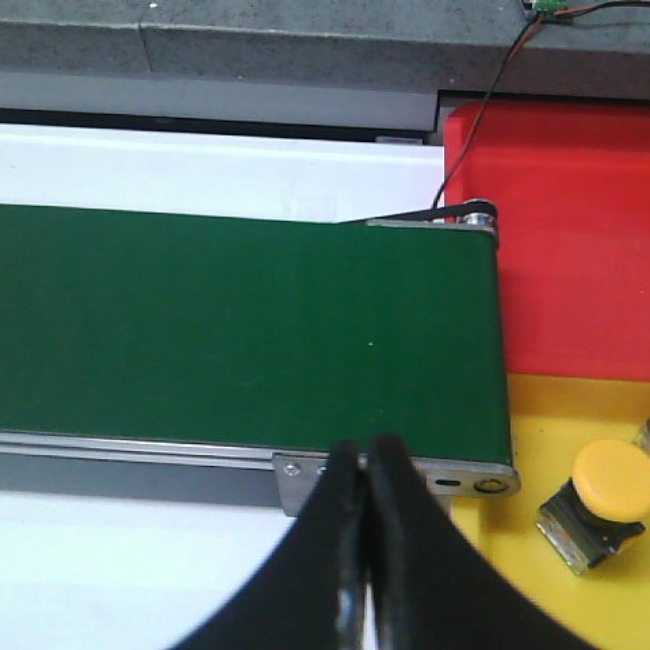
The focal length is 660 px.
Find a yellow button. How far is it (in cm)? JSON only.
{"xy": [615, 477], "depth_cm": 29.3}
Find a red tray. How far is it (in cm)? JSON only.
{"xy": [649, 220], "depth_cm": 50.1}
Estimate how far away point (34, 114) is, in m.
0.578
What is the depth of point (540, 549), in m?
0.349
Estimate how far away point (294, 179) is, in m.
0.532
